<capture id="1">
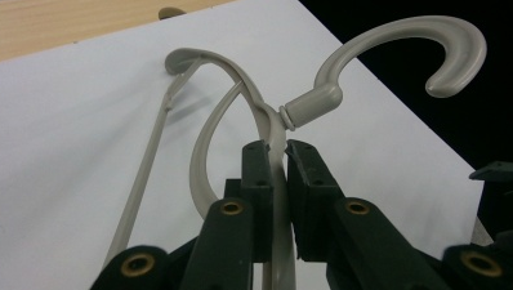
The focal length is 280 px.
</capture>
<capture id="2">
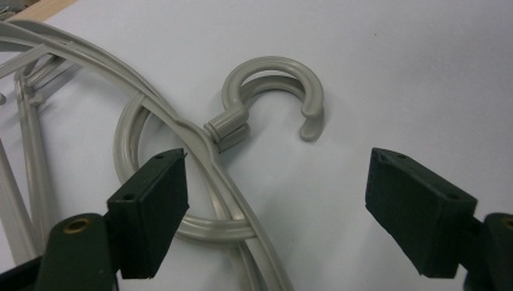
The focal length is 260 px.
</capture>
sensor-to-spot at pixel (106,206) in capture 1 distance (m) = 0.228
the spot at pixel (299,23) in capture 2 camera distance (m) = 0.232
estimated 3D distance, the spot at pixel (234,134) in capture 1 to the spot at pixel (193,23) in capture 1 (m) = 0.177
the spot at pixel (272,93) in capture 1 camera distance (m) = 0.379
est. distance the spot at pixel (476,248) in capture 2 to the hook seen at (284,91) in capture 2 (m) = 0.149
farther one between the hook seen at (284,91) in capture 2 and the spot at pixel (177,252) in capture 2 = hook seen at (284,91) in capture 2
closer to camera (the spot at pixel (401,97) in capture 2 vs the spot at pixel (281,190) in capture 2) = spot at pixel (281,190) in capture 2
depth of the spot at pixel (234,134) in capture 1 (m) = 0.319
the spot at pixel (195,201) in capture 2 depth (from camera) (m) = 0.156
